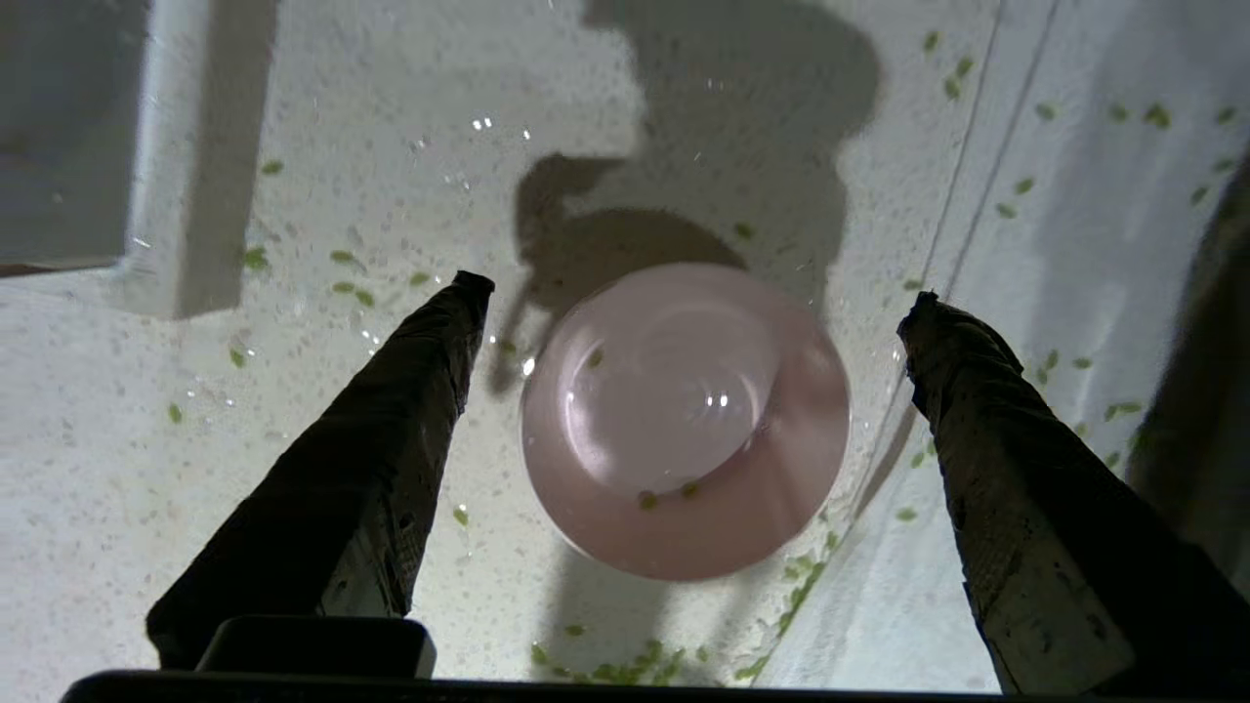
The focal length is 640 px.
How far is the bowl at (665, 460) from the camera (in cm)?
25.6
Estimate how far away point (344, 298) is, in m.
0.270
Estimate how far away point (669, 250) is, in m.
0.269
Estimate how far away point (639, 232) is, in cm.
26.7
